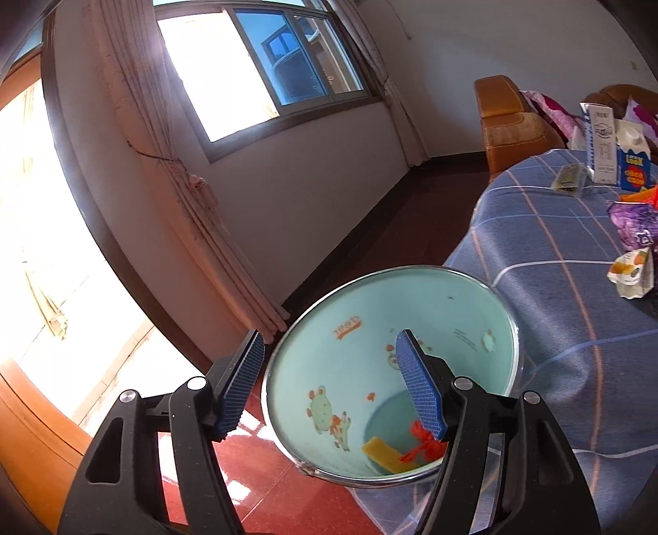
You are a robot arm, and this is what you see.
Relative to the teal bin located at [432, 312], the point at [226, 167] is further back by 27.6 inches.
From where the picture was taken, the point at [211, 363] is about 37.2 inches away.
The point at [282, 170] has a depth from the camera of 47.6 inches.
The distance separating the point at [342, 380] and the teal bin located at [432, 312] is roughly 5.3 inches.
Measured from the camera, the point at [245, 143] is 40.5 inches away.
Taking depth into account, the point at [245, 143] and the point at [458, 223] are 51.2 inches apart.
